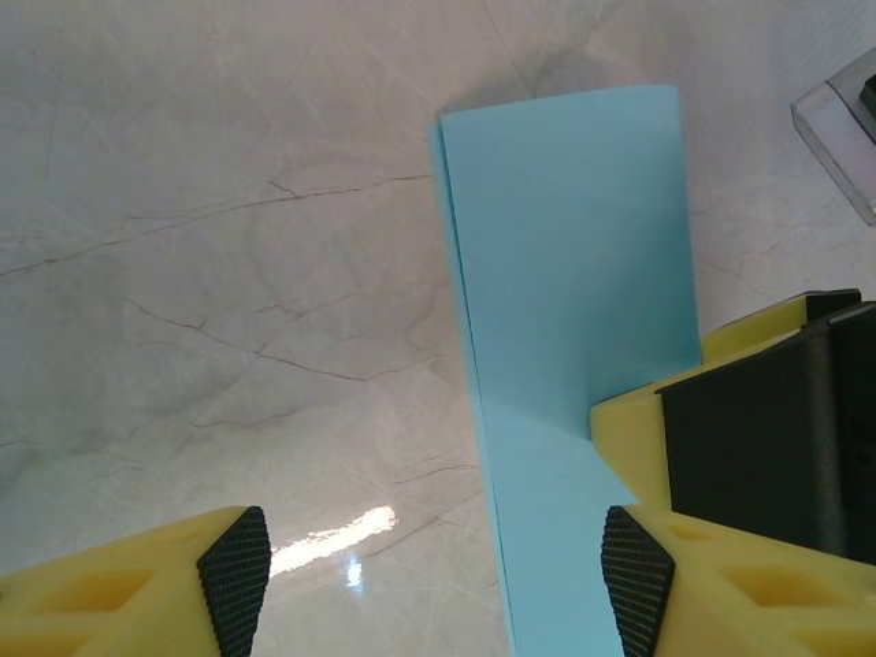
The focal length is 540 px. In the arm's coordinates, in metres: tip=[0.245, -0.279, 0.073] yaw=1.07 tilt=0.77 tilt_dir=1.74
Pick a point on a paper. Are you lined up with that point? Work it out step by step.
Paper: pixel (575, 260)
Spot straight below the gripper: (300, 467)
Error right in the image ≈ 0.091 m
Error up in the image ≈ 0.057 m
Image right, in the arm's axes = (cos(yaw), sin(yaw)) = (cos(1.07), sin(1.07)) = (0.480, 0.877)
Image up, in the arm's axes = (-sin(yaw), cos(yaw)) = (-0.877, 0.480)
Move = error right × image right + error up × image up = 0.091 × (0.480, 0.877) + 0.057 × (-0.877, 0.480) = (-0.006, 0.107) m
Goal = tip + move = (0.245, -0.279) + (-0.006, 0.107) = (0.239, -0.172) m
Length of the move = √((-0.006)² + 0.107²) = 0.107 m
Lined up (within 0.02 m)? 0.107 ≥ 0.02, so no
